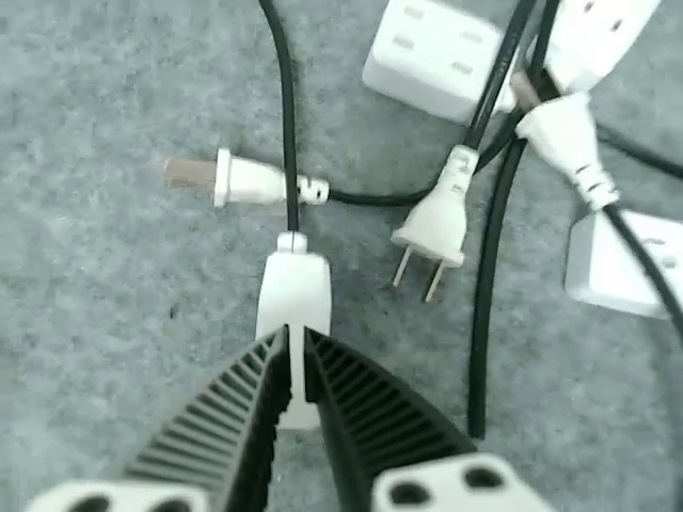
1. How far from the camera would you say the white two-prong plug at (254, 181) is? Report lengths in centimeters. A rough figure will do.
Roughly 16 centimeters.
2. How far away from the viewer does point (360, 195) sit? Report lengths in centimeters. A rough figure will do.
17 centimeters from the camera.
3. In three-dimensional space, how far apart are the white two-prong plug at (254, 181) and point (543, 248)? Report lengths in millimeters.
Close to 106 millimeters.
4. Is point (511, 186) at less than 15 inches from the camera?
Yes
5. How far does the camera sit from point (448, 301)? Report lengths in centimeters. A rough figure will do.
It's 17 centimeters away.
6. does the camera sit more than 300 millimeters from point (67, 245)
No
